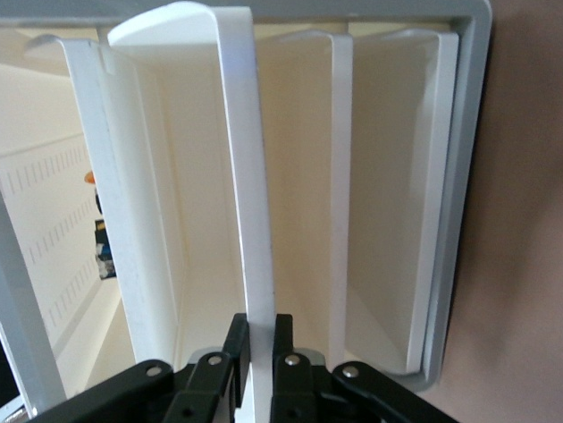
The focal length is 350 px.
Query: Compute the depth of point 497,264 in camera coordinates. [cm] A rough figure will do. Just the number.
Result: 21
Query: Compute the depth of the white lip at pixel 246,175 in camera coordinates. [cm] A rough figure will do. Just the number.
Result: 13
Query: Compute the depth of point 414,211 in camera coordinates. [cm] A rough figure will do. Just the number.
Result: 25
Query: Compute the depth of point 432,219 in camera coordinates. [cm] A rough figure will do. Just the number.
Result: 24
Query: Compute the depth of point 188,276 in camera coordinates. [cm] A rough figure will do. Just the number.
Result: 44
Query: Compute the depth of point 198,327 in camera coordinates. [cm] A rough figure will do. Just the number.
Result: 34
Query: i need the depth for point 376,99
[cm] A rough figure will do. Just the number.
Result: 27
